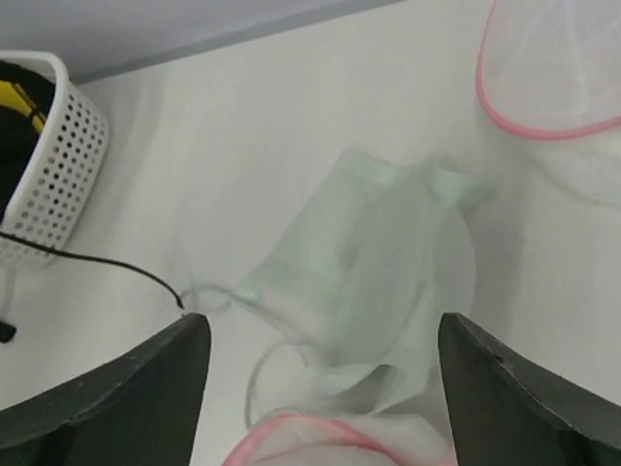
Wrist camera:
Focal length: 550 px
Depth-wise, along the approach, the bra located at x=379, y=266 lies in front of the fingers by 7 inches.
